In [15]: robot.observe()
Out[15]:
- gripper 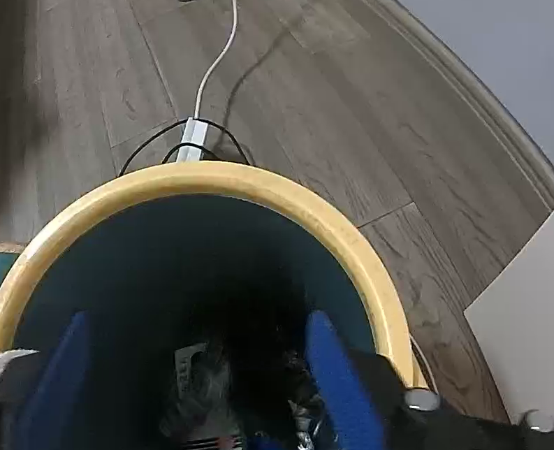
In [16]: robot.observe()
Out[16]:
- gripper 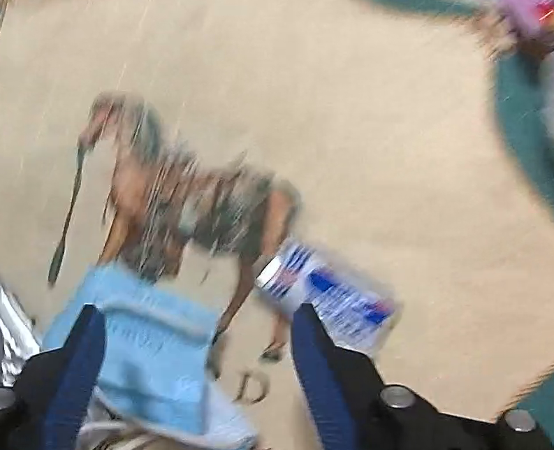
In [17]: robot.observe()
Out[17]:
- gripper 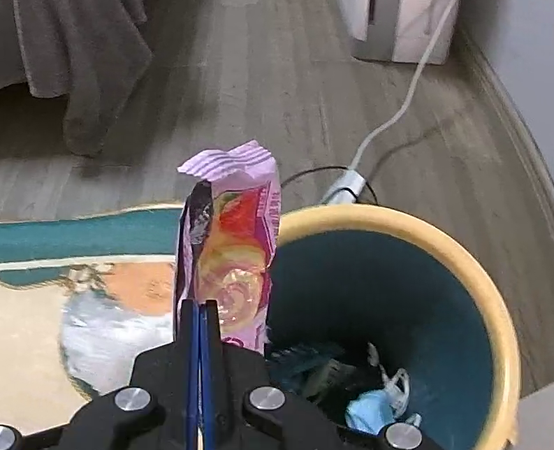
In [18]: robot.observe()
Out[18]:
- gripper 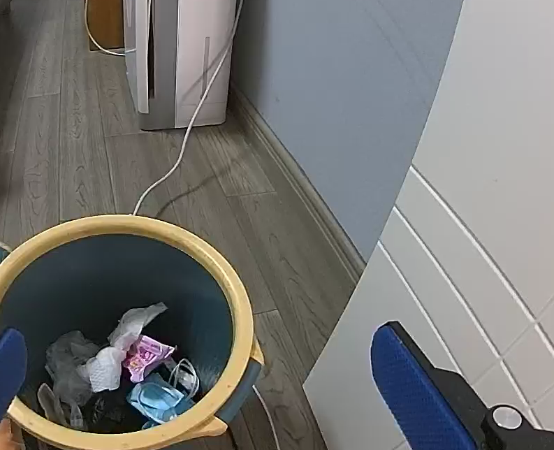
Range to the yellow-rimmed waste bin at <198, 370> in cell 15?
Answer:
Approx. 41.3 cm
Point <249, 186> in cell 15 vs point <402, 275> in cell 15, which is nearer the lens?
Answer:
Point <249, 186> in cell 15
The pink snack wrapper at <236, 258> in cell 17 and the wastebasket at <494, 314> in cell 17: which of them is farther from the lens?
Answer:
The wastebasket
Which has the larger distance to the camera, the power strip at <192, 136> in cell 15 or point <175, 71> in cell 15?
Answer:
Point <175, 71> in cell 15
